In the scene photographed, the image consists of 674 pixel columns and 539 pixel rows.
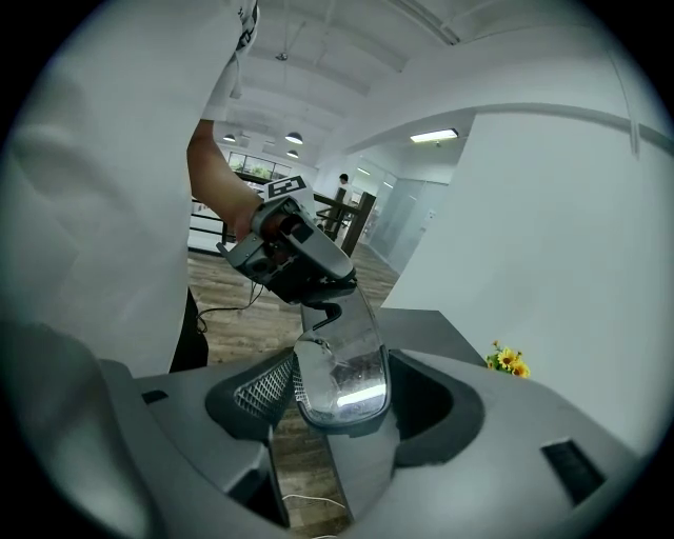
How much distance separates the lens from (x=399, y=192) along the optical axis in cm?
380.0

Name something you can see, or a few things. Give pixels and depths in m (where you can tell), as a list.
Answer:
- ceiling strip lamp [435, 136]: 2.025 m
- glasses [342, 395]

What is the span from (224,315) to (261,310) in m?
0.311

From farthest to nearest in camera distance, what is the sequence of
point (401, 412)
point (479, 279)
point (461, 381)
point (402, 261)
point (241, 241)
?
point (402, 261) → point (479, 279) → point (241, 241) → point (401, 412) → point (461, 381)

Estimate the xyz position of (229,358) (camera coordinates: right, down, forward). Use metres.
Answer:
(-0.720, 0.571, 0.831)

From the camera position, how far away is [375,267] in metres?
3.286

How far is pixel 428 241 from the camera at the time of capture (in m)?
0.968

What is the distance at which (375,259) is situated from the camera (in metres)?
3.798

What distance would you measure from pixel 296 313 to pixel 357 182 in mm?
3910

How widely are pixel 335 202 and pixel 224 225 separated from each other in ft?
4.444

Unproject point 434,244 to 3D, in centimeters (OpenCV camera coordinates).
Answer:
(59.8, -16.2, 92.5)

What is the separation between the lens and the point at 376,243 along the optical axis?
4333 millimetres

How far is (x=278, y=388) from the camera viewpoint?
69 mm

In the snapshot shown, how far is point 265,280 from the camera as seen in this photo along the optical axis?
0.233 m

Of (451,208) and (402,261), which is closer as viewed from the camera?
(451,208)

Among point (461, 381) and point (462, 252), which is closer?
point (461, 381)

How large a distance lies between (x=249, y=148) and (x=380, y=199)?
440.3 centimetres

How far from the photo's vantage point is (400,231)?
358.9 cm
